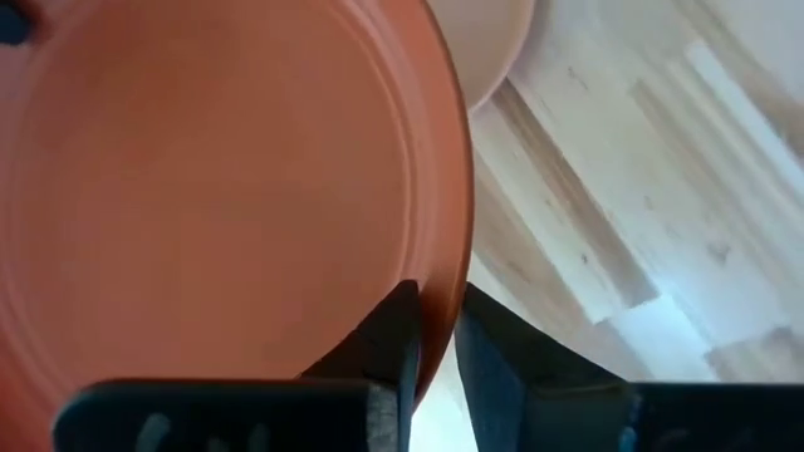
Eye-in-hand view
**Question:** Shift needed to aim at the tan plate at (484, 25), excluding any forward motion? Measure in cm. Answer in a sentence.
**Answer:** Adjust 4.0 centimetres to the right and 8.9 centimetres up.

**Question:** how much further forward from fingertips to the tan plate at (484, 25)
Measure in cm. Tell me briefly.
**Answer:** Looks like 19.0 centimetres.

